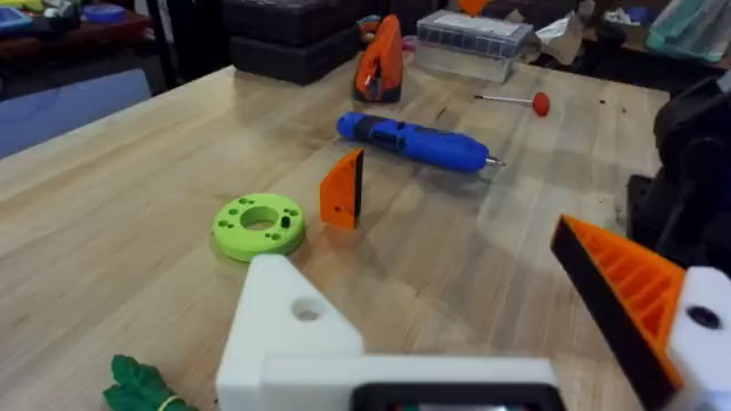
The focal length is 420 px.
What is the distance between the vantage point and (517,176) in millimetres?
536

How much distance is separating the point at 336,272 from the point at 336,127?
0.253m

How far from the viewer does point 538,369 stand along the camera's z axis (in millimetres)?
101

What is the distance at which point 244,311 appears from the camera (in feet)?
0.420

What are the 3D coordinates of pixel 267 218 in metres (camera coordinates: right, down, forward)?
(-0.098, 0.010, 0.432)

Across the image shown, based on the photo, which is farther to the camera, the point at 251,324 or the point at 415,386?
the point at 251,324

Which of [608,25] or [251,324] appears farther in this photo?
[608,25]

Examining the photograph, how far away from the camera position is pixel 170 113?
62.7cm

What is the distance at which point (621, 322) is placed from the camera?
154mm

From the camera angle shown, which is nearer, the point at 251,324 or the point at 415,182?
the point at 251,324

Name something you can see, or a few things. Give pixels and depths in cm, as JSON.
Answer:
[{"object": "screwdriver", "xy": [414, 142], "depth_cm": 52.8}]

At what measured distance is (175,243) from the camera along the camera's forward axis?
1.333 feet

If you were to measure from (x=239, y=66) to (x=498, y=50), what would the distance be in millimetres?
480

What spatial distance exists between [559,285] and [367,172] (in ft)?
0.829

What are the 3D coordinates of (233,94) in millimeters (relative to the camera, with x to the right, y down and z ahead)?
(-215, -193, 695)

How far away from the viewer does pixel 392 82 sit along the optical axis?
66.8 cm

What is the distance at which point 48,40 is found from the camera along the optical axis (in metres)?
1.189

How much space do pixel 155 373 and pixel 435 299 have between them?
22.4 cm
